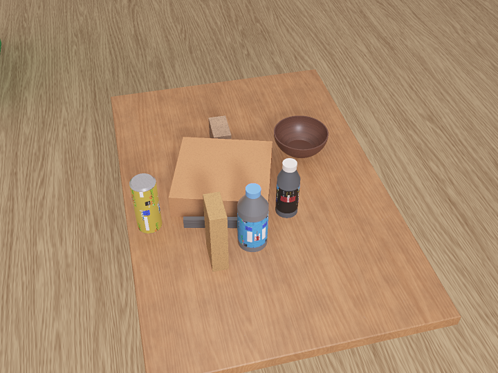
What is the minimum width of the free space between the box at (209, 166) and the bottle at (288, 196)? roughly 1.5 centimetres
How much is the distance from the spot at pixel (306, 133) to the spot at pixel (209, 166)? roughly 29.4 centimetres
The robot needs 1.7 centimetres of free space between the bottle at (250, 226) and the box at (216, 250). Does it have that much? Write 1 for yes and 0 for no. 1
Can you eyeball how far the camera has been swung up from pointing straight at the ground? roughly 46°
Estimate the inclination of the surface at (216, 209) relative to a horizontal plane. roughly 0°
